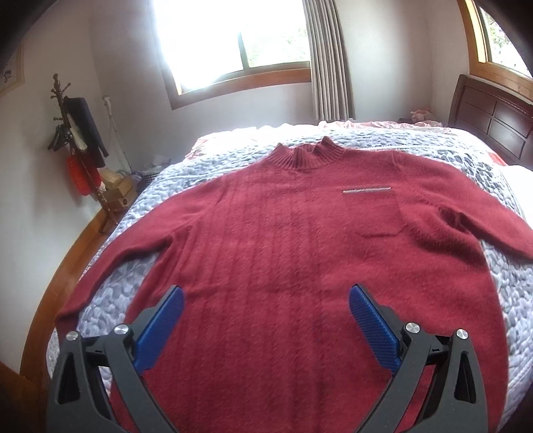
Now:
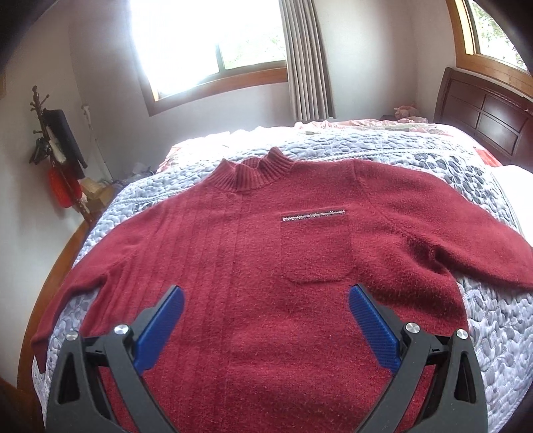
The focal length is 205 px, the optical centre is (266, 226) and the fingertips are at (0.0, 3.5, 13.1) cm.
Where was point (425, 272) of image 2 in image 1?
[455, 230]
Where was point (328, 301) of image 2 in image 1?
[391, 248]
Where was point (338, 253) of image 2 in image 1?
[391, 216]
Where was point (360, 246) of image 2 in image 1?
[406, 211]
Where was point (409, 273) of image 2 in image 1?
[444, 229]
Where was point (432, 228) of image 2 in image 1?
[455, 203]
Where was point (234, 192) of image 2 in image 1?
[294, 170]
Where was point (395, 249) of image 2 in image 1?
[432, 214]
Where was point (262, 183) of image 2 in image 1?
[319, 164]
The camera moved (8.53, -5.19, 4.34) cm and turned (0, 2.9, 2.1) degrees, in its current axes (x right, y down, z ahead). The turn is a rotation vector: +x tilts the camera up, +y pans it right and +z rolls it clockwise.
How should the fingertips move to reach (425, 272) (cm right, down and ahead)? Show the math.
Same point in image 1: (455, 230)
Lens distortion: too large to triangulate
Depth by eye ≈ 16.0 cm
Right of the camera ≈ 16.5 cm
Down from the camera ≈ 4.7 cm
Offset = (right, down, depth) − fingertips = (16.5, 4.7, 16.0) − (0.0, 3.5, 13.1) = (16.5, 1.2, 2.9) cm
Is that point where the fingertips would close? no
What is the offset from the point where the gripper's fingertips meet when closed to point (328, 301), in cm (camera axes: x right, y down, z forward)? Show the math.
Same point in image 1: (391, 248)
Lens distortion: significant, but it mostly cancels in the depth
Without the rotation = (391, 248) rotated by (0, -2.9, -2.1) degrees = (378, 243)
Shift in y = 243 − 301 = -58 px
Pixels from centre = 243 − 226 = 17 px
Depth = (focal length × move down − pixels from centre × move ahead) / shift = (205 × (-5.19) − 17 × 4.34) / (-58) = (-1063.95 − 73.78) / (-58) = -1137.73 / (-58) = 19.6 cm
Right of the camera ≈ 6.5 cm
Down from the camera ≈ 7.7 cm
Offset = (right, down, depth) − fingertips = (6.5, 7.7, 19.6) − (0.0, 3.5, 13.1) = (6.5, 4.2, 6.5) cm
Is that point where the fingertips would close? no
